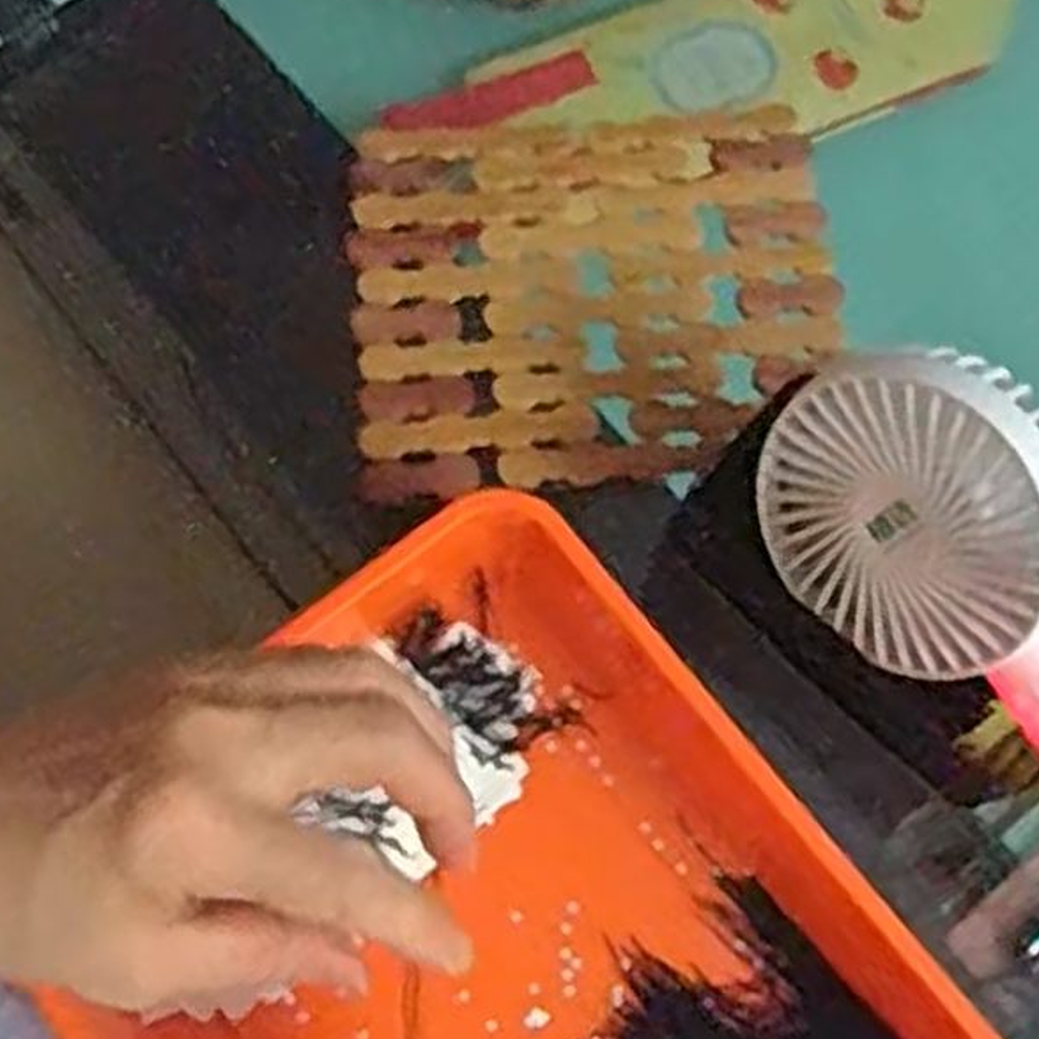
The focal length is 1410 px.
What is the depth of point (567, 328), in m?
0.56
